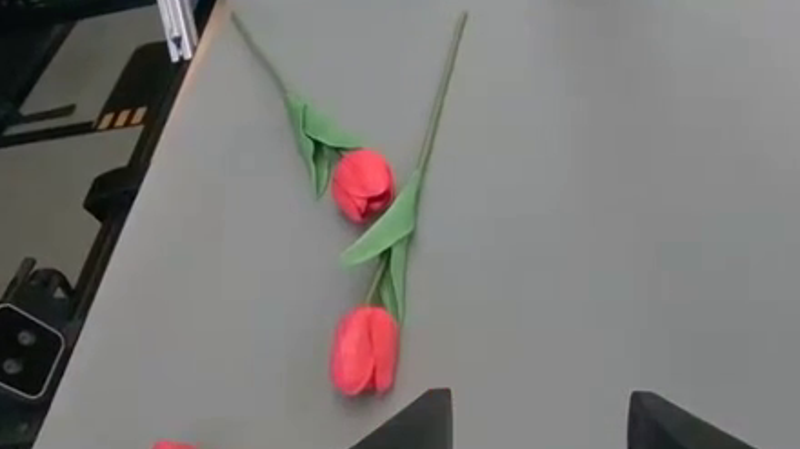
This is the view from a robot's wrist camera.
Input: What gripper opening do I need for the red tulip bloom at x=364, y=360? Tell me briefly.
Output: Roughly 3.1 centimeters.
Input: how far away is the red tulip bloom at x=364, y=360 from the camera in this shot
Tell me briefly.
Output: The camera is 27.9 centimeters from the red tulip bloom at x=364, y=360.
